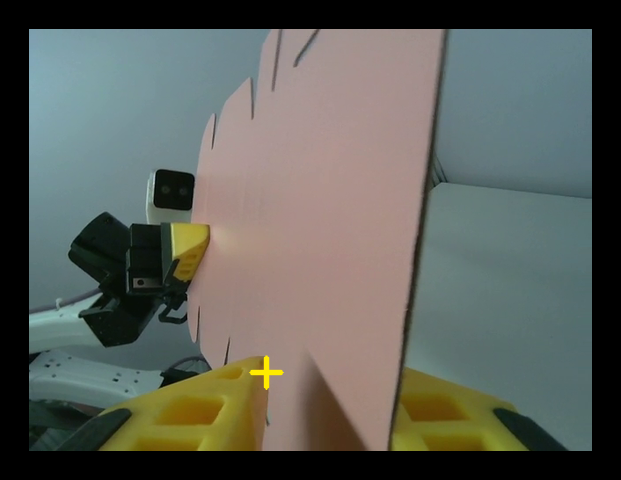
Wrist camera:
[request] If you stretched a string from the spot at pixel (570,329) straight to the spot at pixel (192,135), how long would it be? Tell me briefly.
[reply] Straight line: 75 cm.
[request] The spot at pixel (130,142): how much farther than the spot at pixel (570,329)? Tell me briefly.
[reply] Around 34 cm deeper.
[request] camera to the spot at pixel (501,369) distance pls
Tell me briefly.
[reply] About 43 cm from the camera.
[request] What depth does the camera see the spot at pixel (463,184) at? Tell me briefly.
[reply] About 85 cm.
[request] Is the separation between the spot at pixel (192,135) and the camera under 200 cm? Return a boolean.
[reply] true
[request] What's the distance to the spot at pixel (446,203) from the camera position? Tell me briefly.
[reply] The camera is 82 cm from the spot at pixel (446,203).
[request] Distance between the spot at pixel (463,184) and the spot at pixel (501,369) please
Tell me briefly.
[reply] It comes to 54 cm.
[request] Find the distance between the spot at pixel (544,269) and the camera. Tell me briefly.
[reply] It's about 51 cm away.
